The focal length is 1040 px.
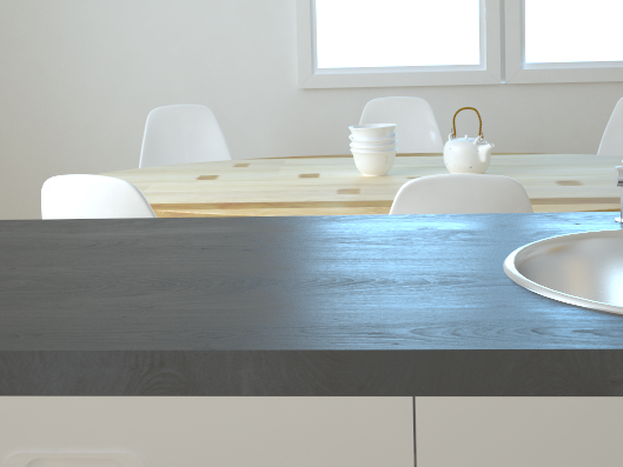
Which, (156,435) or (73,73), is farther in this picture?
(73,73)

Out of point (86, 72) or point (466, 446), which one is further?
point (86, 72)

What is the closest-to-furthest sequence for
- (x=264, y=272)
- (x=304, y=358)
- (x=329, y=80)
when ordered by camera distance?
(x=304, y=358) < (x=264, y=272) < (x=329, y=80)

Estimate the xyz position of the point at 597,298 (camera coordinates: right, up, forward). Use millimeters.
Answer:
(354, -78, 1327)

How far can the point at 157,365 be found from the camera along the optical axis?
93cm

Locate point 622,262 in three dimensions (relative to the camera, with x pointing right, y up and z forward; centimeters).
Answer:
(39, -3, 134)

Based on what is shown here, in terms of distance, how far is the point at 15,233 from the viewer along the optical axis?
143cm

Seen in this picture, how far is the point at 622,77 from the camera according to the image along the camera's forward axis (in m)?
4.71

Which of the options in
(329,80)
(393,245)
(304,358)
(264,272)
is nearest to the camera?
(304,358)

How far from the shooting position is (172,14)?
4794mm

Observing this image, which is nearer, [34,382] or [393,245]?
[34,382]

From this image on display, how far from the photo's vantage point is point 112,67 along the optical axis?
15.9 ft

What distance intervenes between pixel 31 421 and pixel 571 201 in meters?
2.08

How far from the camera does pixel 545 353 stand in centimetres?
91

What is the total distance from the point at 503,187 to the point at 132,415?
137 centimetres

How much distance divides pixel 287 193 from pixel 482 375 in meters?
2.12

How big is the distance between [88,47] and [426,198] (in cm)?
307

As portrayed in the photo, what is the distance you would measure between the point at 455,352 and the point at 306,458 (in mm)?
159

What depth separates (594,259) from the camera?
1.33m

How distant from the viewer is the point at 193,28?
4805mm

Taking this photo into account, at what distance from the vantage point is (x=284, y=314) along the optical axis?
102 cm

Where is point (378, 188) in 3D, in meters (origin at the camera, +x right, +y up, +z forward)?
(0.20, 0.13, 3.06)

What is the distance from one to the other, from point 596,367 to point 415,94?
399 cm
